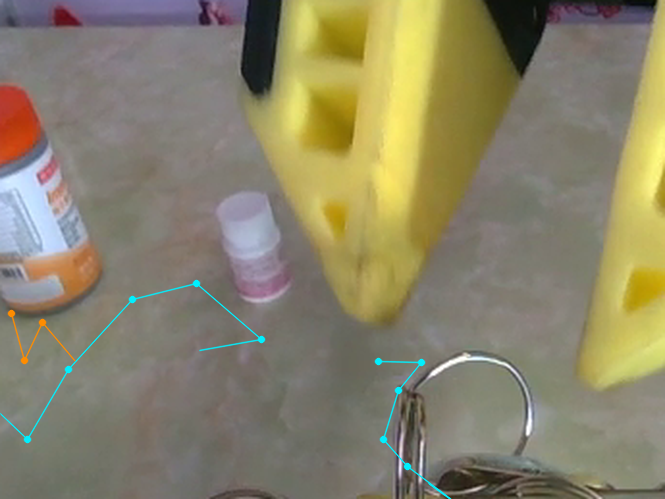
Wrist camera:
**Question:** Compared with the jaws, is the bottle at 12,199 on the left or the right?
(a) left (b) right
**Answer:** a

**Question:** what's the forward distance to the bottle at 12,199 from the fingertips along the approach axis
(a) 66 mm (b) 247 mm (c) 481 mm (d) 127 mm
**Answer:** b

